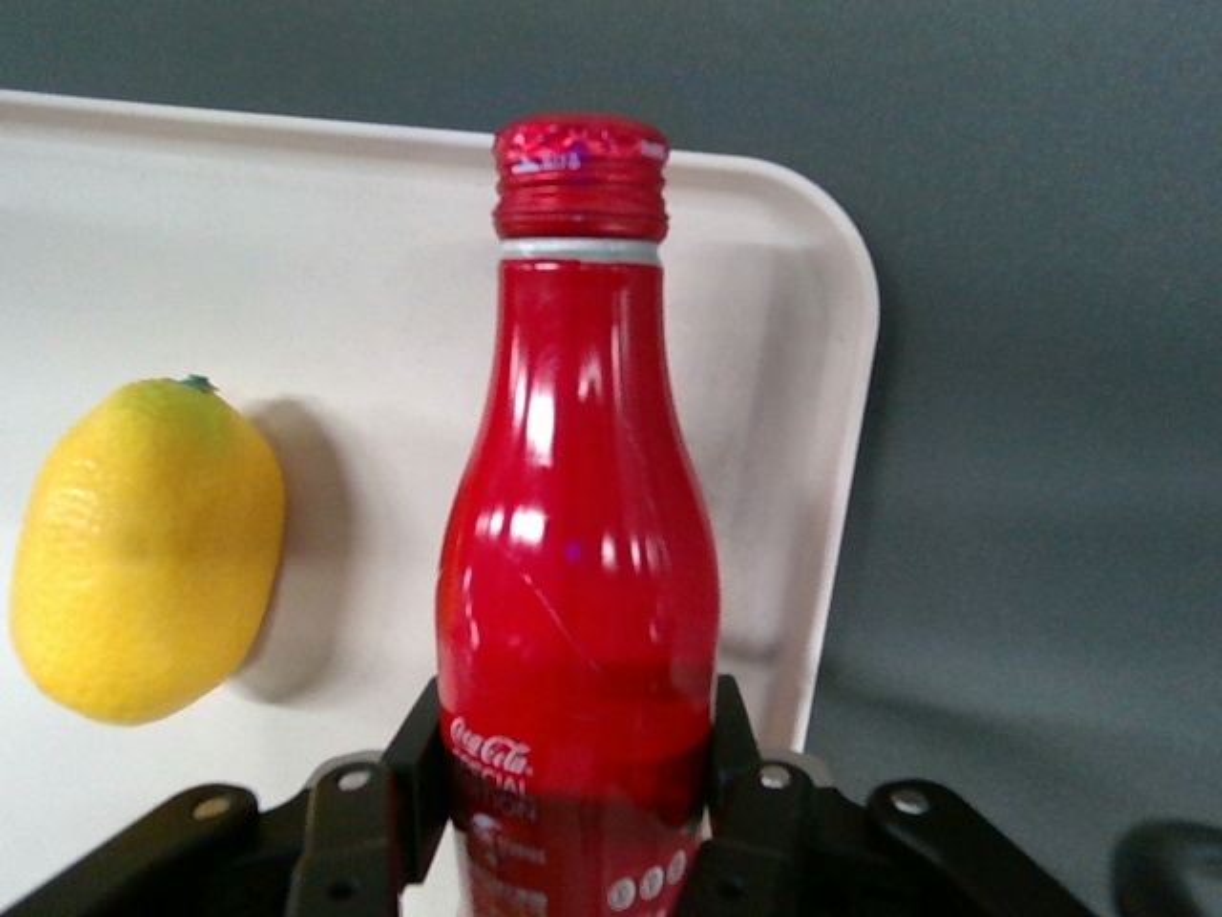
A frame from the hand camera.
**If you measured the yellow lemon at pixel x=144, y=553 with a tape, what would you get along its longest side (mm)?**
roughly 77 mm

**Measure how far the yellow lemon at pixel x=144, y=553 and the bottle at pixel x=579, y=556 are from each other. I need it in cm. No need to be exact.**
roughly 11 cm

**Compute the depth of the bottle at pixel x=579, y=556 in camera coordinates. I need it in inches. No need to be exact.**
roughly 4 in

